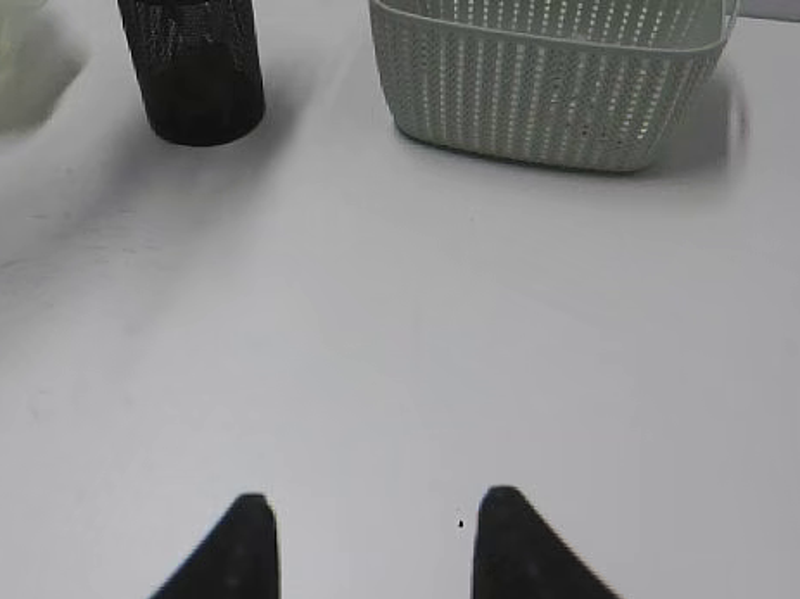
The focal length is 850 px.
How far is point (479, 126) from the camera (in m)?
0.50
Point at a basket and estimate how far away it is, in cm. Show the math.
Location: (536, 81)
Edge pixels: (382, 85), (698, 85)
Apparent size = 698 - 382 = 316 px
True size ≈ 17.6 cm
Depth = focal length * true size / apparent size = 850 * 17.6 / 316 = 47.3 cm
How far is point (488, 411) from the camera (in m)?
0.40
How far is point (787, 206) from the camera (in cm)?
48.9
